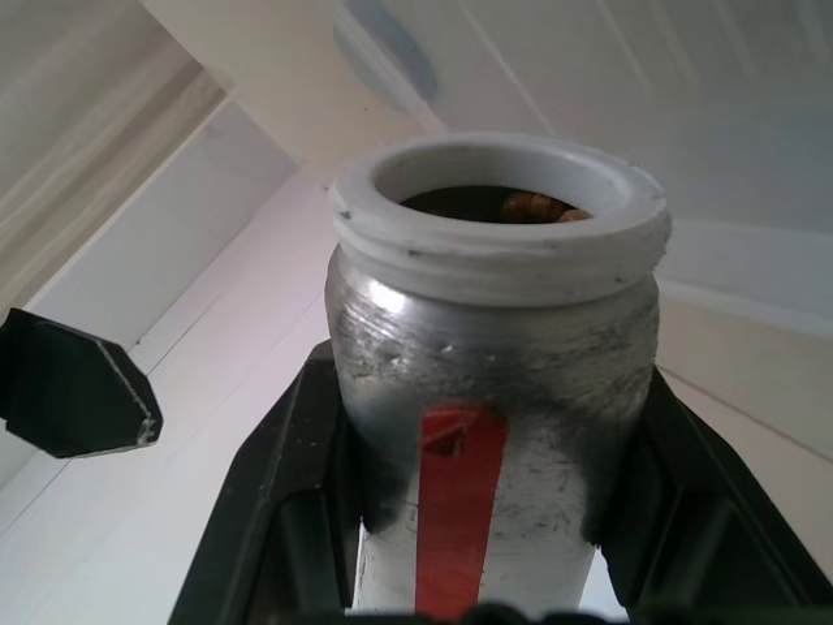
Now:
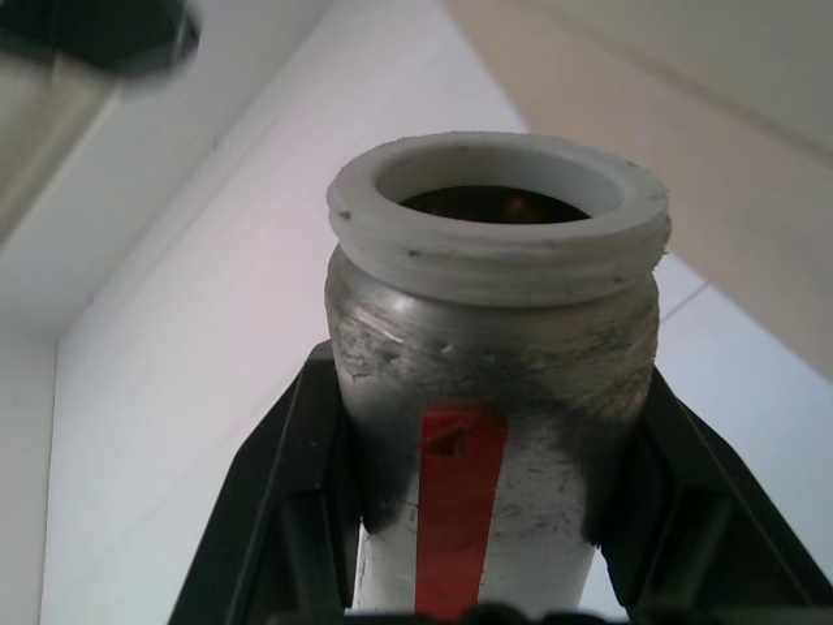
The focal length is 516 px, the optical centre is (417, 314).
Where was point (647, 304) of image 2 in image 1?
on the gripper
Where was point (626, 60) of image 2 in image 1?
hidden
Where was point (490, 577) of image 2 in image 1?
moved
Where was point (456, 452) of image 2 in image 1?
on the gripper
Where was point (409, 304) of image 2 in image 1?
moved
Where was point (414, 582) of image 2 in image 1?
on the gripper
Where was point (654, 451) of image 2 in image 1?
on the gripper
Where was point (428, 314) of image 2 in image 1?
moved
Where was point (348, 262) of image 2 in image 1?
on the gripper
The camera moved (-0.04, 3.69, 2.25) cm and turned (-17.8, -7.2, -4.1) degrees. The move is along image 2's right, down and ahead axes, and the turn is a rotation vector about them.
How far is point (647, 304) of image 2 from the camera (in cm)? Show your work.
Same point in image 1: it moves with the camera, so can't triangulate
Depth ≈ 6.0 cm
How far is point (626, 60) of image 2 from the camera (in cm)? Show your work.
Same point in image 1: hidden, so can't triangulate
Depth ≈ 32.8 cm
